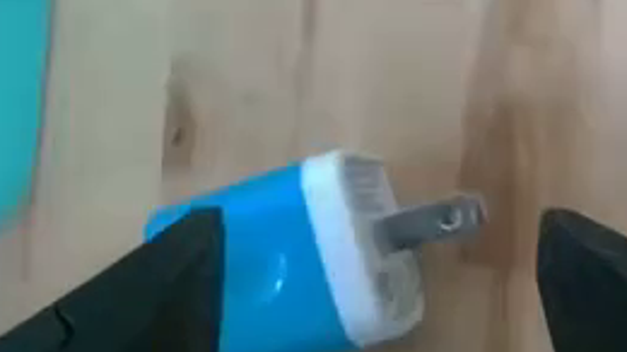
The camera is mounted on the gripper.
How far from the camera would you say point (47,25) is? A rough figure will do. Answer in a sentence.
Relative to the camera, point (47,25) sits at a depth of 21 centimeters.
What's the extra depth of point (54,131) beyond point (575,112)? A rough figure will do. Answer in a sentence.
The distance from the camera to point (54,131) exceeds that to point (575,112) by 3 centimeters.
Range to point (59,150)? A rough figure will do. Tell me briefly.
The image puts point (59,150) at a depth of 20 centimeters.
Could you work out the distance between point (575,112) and point (507,174)? A rough figure will do. Tell me briefly.
The Euclidean distance from point (575,112) to point (507,174) measures 2 centimeters.
Looking at this photo, what's the depth of point (469,341)? A rough figure will do. Tell me briefly.
Point (469,341) appears at a camera distance of 18 centimeters.
From this vantage point, how far off is point (587,162)? A rough figure will do. Tell me briefly.
The camera depth at point (587,162) is 17 centimeters.
Point (507,174) is how far from the camera? A rough figure will do. Answer in a sentence.
Relative to the camera, point (507,174) sits at a depth of 17 centimeters.
Estimate how far point (469,341) lies from point (587,162) in the physical scene. A rough figure will do. Answer in a sentence.
Measured in 3D, the distance from point (587,162) to point (469,341) is 5 centimeters.
